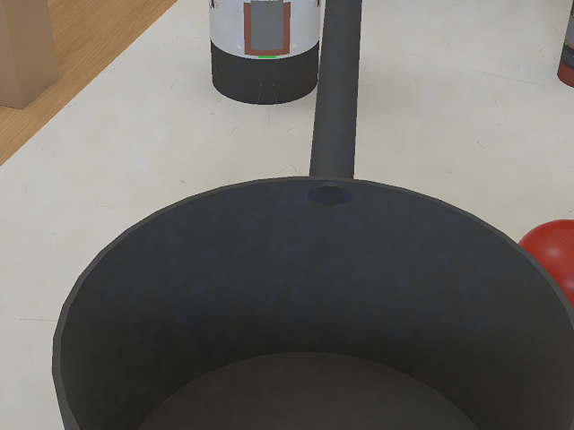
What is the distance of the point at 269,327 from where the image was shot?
0.466 metres

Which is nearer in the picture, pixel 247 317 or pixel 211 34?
pixel 247 317

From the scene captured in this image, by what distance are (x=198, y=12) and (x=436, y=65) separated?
23.7 cm

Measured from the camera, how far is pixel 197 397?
45.2 cm

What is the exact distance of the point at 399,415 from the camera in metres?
0.445

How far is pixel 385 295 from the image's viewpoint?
0.446m

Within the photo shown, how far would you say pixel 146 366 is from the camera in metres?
0.426

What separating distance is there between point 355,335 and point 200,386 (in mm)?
85

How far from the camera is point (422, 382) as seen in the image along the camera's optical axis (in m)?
0.462

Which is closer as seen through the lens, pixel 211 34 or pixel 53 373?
pixel 53 373

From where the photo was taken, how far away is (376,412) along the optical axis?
44.6 centimetres

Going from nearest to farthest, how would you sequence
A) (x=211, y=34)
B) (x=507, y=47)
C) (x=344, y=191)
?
(x=344, y=191) < (x=211, y=34) < (x=507, y=47)

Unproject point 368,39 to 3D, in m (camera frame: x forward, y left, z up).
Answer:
(0.798, -0.073, 0.158)

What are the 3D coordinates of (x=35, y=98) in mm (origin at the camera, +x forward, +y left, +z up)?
(1959, 557, 259)

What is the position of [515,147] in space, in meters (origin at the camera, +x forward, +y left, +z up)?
(0.656, -0.169, 0.050)

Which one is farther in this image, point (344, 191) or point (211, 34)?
point (211, 34)

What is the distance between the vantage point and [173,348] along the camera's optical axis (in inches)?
17.28

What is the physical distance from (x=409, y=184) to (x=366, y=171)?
0.033 m

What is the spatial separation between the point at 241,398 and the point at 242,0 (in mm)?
322

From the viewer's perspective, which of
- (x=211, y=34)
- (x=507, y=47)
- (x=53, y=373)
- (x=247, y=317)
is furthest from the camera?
(x=507, y=47)

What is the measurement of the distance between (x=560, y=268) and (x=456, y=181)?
163mm

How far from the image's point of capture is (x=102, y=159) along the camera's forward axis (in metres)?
0.635

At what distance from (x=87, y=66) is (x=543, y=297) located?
186.1cm
